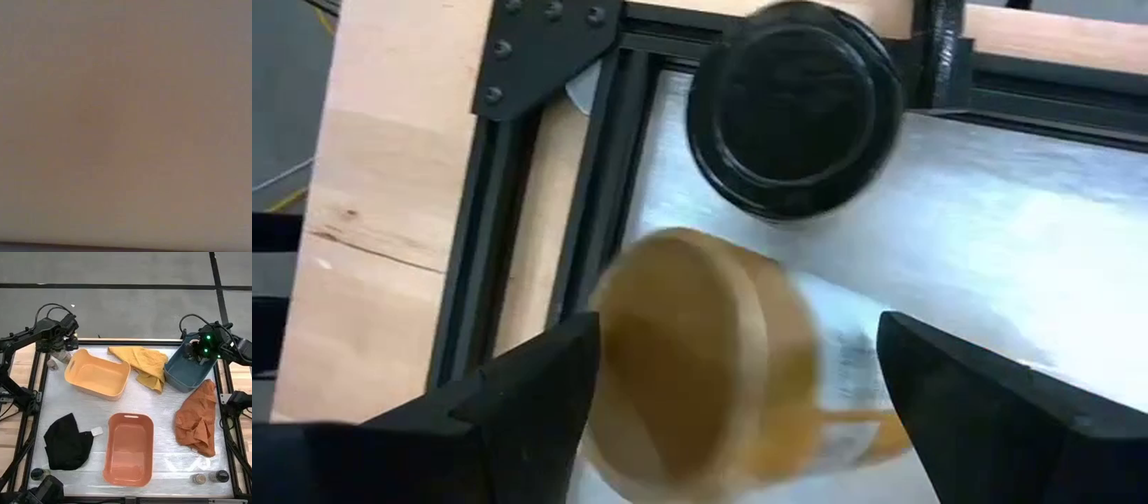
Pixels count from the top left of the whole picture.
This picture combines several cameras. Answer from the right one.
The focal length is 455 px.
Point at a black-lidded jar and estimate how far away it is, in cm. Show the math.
Position in the image: (796, 103)
Endpoints: (709, 182), (878, 40)
Apparent size = sqrt((878 - 709)^2 + (182 - 40)^2) = 221 px
Actual size: about 4.4 cm
Depth = focal length * actual size / apparent size = 455 * 4.4 / 221 = 9.1 cm
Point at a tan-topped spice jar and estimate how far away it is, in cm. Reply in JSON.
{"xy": [700, 365], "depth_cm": 9.6}
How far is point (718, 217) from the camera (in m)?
0.204
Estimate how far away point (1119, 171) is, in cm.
17.3
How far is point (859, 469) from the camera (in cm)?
19.4
